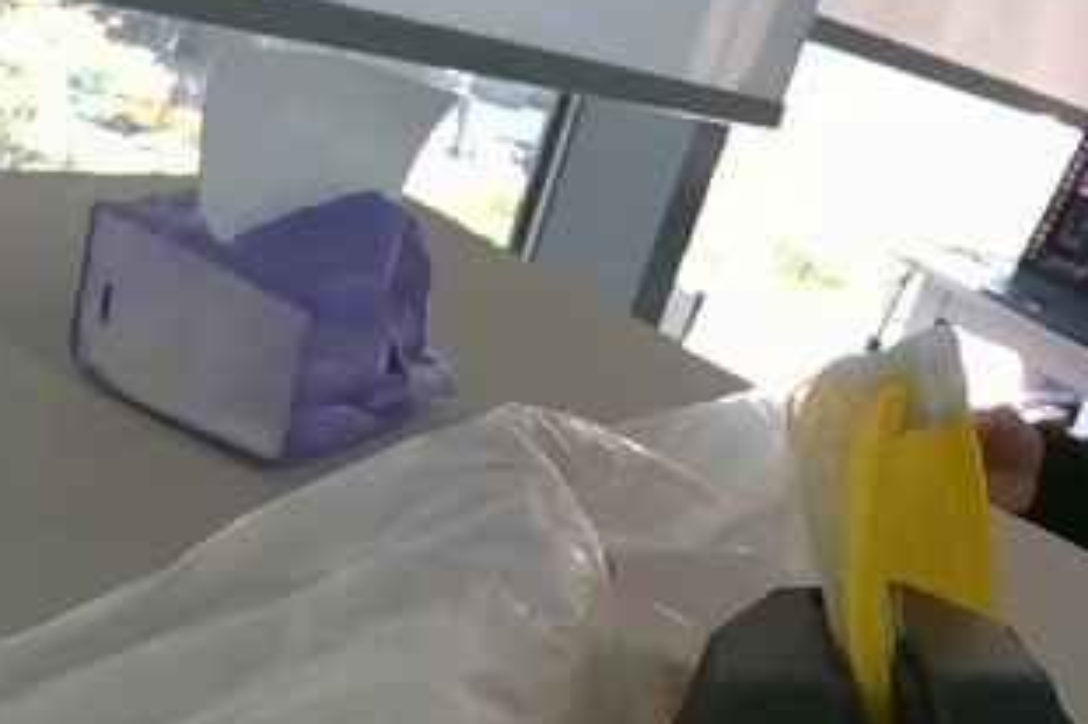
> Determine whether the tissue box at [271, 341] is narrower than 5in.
yes
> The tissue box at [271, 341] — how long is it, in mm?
It's 124mm long.
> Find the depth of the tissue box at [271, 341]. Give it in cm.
That's 45cm.
